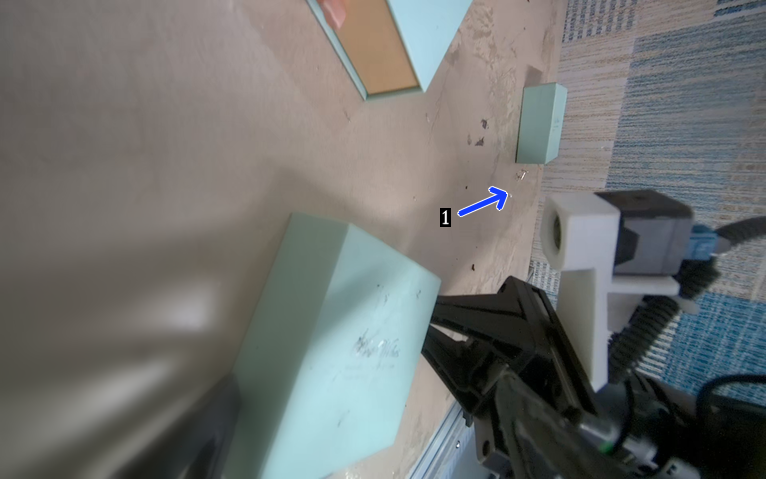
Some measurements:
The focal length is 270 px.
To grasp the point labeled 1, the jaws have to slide right.
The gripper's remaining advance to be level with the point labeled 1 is 10.0 in.
